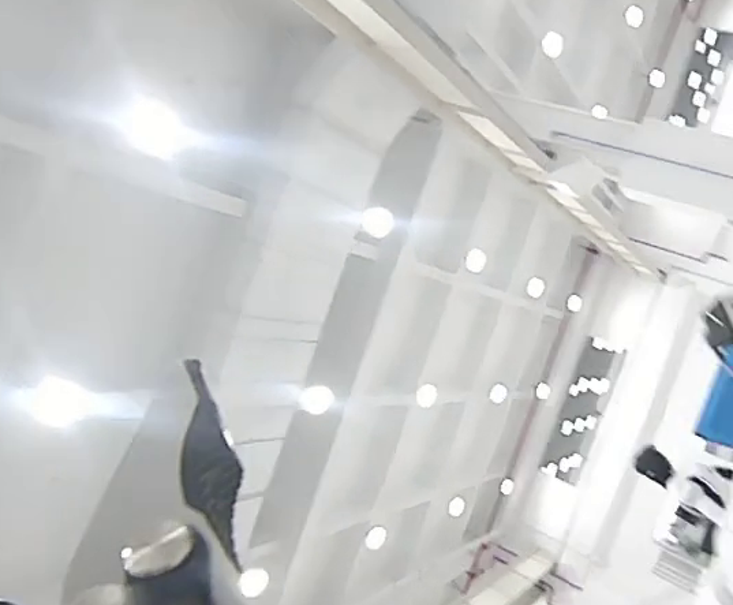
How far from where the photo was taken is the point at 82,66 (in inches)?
137.70

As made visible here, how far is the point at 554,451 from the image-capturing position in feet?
25.009

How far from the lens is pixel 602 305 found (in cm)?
775.2

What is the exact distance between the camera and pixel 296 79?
177.62 inches

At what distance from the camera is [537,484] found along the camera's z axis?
775.5 centimetres
